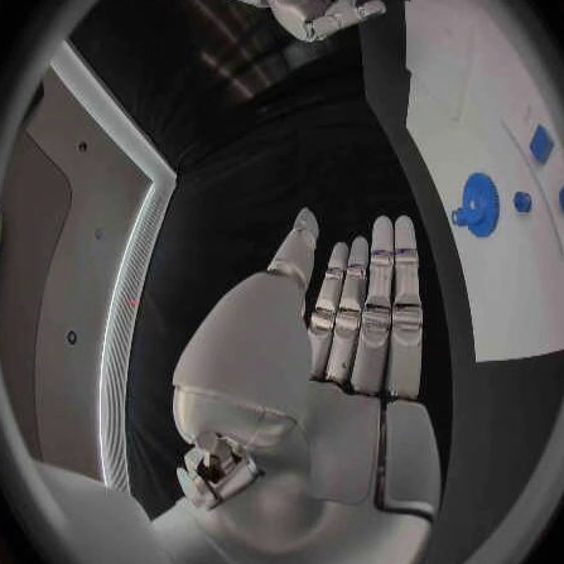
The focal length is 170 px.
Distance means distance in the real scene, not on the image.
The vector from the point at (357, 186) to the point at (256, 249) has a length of 0.546 meters.
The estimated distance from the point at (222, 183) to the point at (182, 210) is 0.470 meters.
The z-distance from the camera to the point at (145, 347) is 1.128 meters.
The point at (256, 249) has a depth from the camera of 0.854 meters.
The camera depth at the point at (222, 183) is 1.134 meters.
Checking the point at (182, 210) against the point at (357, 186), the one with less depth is the point at (357, 186).
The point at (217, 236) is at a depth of 1.007 meters.
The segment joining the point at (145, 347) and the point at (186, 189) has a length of 1.157 meters.
